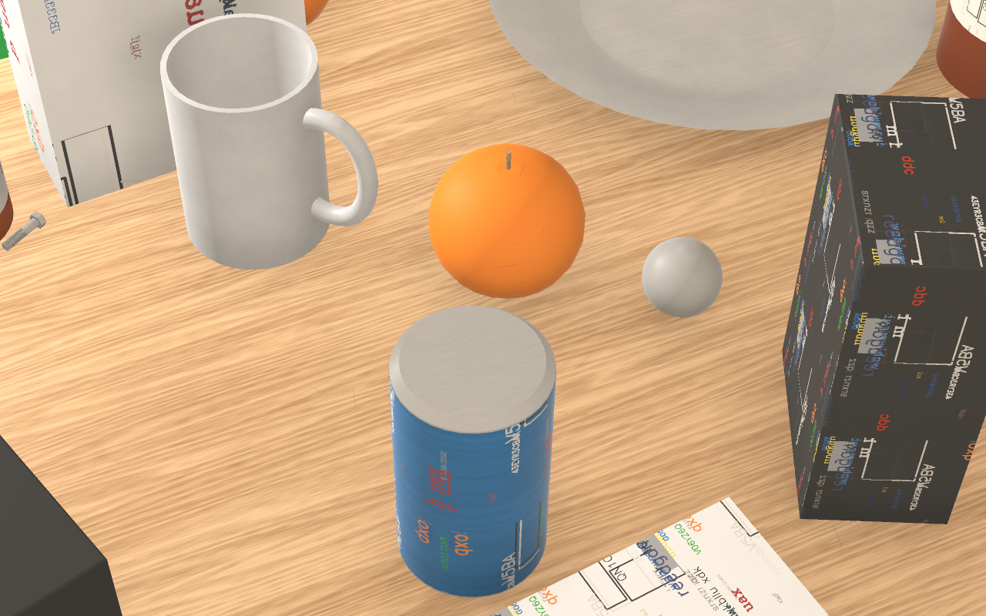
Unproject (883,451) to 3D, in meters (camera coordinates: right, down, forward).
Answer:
(0.167, 0.062, 0.726)

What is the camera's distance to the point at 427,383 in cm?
65.7

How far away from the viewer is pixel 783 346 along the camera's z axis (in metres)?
0.827

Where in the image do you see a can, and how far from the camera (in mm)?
[472, 448], 653 mm

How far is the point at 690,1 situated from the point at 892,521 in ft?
1.259

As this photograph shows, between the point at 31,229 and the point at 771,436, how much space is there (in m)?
0.393

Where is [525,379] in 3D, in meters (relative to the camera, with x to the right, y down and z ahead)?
(0.013, 0.028, 0.659)

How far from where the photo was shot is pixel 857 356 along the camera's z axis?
68.2 centimetres

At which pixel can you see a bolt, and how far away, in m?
(25, 230), 0.877 m

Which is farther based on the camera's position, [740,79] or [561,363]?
[740,79]

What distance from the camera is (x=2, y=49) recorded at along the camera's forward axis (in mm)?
1264

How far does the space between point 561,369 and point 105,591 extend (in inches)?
10.49

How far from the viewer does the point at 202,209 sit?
33.30 inches

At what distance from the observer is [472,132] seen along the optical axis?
3.090 feet

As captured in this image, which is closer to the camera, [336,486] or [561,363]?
[336,486]

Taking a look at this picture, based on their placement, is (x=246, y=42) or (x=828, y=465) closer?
(x=828, y=465)

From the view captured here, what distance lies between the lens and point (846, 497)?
2.464ft

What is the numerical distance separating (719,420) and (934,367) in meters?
0.141

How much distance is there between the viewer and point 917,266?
0.644 metres
